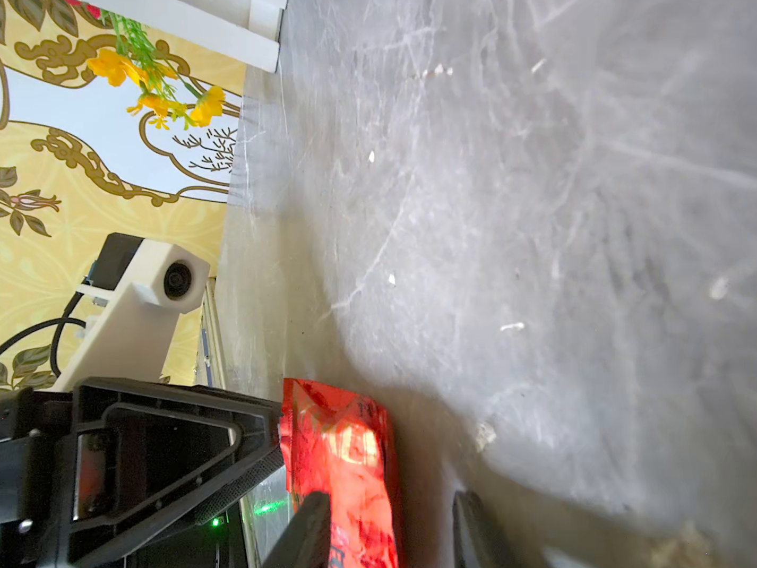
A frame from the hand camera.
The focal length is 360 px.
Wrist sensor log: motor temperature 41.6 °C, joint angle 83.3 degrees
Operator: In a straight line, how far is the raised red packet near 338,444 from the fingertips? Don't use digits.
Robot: twenty-nine millimetres
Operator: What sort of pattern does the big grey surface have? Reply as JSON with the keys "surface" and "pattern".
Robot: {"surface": "grey", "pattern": "marbled with pale streaks"}
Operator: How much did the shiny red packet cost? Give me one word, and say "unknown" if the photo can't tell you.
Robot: Unknown
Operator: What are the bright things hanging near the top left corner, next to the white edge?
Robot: Yellow flowers
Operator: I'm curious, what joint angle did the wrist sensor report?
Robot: 83.3 degrees
